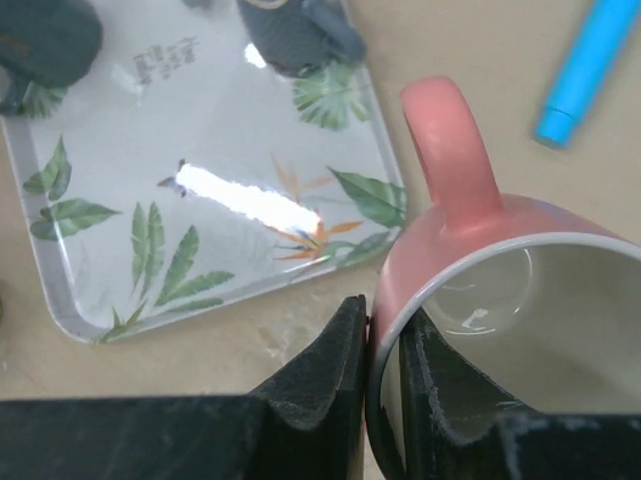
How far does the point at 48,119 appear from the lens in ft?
1.599

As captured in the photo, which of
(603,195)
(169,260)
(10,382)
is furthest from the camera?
(10,382)

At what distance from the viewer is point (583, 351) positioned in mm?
165

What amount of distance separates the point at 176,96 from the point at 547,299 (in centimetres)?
36.4

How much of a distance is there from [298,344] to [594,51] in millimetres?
311

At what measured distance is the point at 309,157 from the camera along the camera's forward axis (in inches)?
16.80

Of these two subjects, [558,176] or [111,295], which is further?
[111,295]

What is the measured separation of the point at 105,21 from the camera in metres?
0.479

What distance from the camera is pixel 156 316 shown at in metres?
0.448

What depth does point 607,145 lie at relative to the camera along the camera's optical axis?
14.76 inches

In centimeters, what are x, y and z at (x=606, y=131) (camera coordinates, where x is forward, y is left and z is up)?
(37.6, -21.6, 8.2)

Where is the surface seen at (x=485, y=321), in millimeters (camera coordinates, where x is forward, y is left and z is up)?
(204, -66, -33)

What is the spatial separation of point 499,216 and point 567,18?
35.1 centimetres

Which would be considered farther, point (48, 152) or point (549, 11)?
point (48, 152)

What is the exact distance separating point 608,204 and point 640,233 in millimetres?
32

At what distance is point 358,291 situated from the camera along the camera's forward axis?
415 mm

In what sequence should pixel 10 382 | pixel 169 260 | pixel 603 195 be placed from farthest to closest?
pixel 10 382, pixel 169 260, pixel 603 195

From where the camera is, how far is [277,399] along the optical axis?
80mm

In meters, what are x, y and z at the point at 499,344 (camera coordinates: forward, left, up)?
(0.196, -0.069, -0.040)

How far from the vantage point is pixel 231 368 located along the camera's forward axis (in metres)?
0.436

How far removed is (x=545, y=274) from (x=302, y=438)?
7.11 inches

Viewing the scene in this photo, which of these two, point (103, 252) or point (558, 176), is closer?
point (558, 176)

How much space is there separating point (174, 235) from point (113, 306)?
0.262ft
